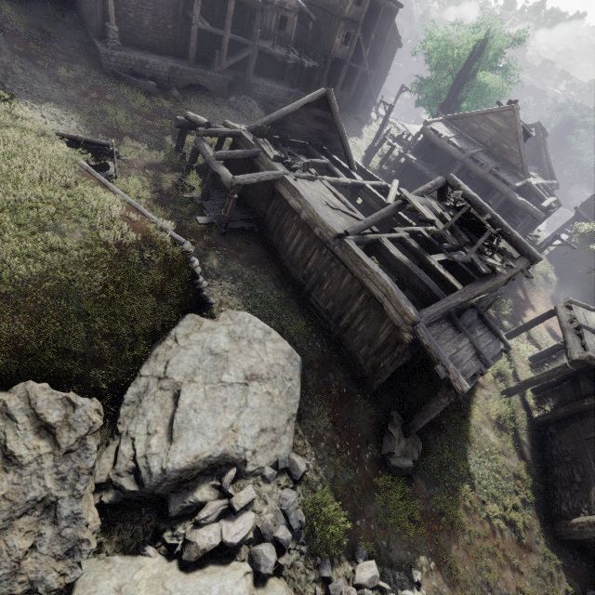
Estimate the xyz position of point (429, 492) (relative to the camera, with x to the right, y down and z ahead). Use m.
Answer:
(4.57, 6.76, 10.33)

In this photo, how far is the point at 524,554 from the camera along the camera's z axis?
1022 centimetres

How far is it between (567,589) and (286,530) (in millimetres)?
10290

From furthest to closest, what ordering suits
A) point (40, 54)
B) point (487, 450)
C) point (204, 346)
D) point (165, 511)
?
point (40, 54) > point (487, 450) > point (204, 346) > point (165, 511)

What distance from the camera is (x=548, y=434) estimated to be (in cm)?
1395

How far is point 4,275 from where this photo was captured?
245 inches

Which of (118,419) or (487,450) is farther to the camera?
(487,450)

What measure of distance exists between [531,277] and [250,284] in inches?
427

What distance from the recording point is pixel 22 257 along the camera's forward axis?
667 cm

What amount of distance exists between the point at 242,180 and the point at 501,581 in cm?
1700

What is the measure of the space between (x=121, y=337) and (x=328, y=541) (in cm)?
807

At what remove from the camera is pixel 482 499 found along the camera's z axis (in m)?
10.8

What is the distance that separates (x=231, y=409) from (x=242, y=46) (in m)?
28.4

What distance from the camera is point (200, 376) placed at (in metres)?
8.77

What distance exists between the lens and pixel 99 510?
6.84 m

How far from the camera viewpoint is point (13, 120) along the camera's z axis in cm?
951

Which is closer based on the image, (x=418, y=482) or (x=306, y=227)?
(x=418, y=482)

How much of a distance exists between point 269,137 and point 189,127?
4772 millimetres

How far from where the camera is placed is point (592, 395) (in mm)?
13391

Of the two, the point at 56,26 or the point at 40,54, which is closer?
the point at 40,54

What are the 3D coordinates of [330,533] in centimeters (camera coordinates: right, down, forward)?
(93, 666, 841)

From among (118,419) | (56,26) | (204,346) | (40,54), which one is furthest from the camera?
(56,26)

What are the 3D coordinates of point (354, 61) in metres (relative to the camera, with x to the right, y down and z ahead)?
(6.23, -25.70, 32.44)
